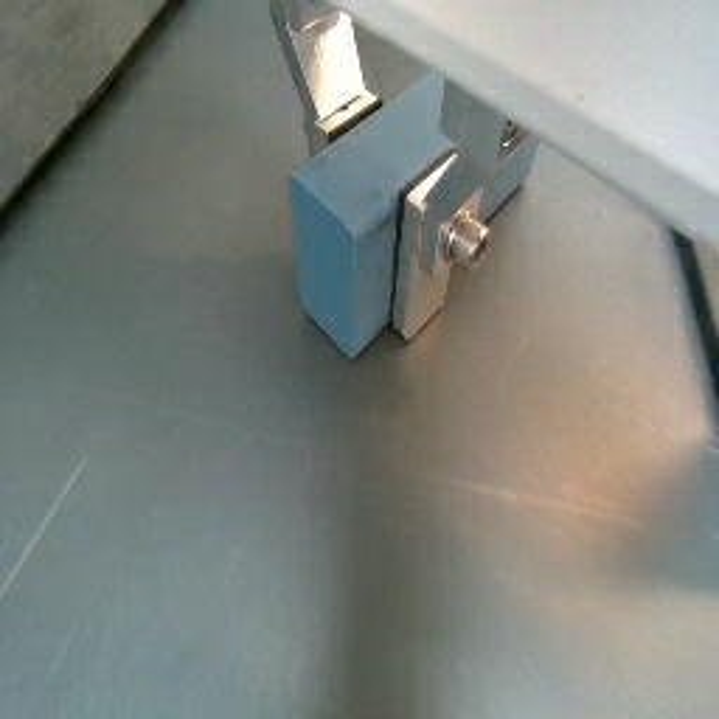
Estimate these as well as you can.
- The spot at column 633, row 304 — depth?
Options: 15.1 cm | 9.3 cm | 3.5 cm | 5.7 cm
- 15.1 cm
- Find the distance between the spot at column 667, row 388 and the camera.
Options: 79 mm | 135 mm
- 135 mm
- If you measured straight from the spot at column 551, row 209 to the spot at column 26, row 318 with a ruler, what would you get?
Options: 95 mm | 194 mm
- 194 mm
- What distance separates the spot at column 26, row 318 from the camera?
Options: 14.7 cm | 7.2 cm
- 14.7 cm
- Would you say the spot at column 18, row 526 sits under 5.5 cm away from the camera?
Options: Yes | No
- No
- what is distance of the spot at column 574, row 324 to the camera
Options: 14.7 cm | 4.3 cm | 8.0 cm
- 14.7 cm
